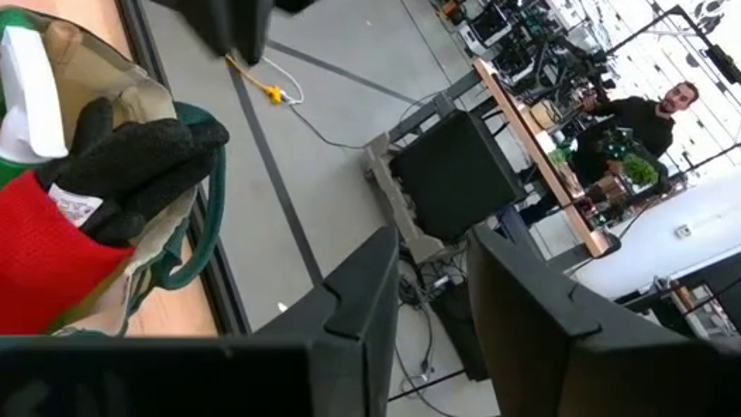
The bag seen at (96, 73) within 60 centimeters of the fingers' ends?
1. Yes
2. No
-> 1.
